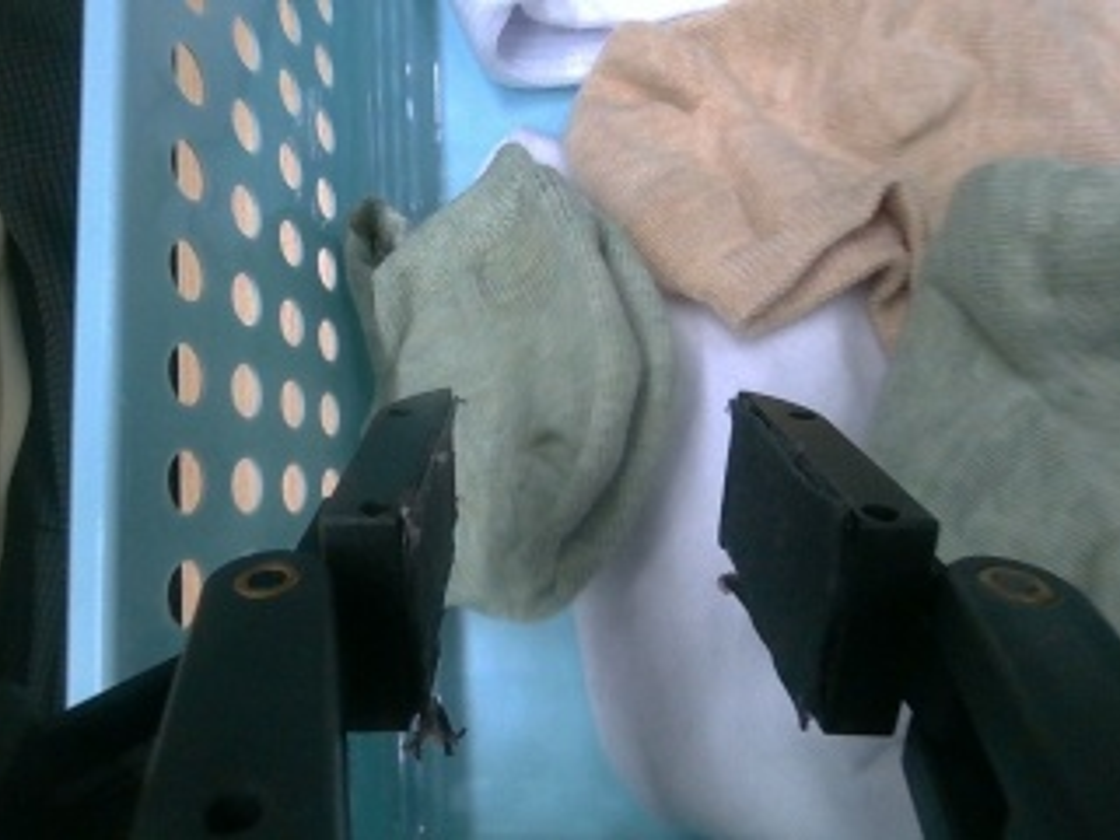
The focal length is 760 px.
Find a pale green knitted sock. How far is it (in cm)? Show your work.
Location: (509, 306)
Edge pixels: (460, 199), (598, 566)
Size in the image = sqrt((598 - 460)^2 + (566 - 199)^2) = 392 px
Actual size: about 6.6 cm
Depth = focal length * actual size / size in the image = 760 * 6.6 / 392 = 12.8 cm
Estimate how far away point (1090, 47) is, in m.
0.142
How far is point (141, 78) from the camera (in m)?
0.102
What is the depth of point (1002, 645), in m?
0.060
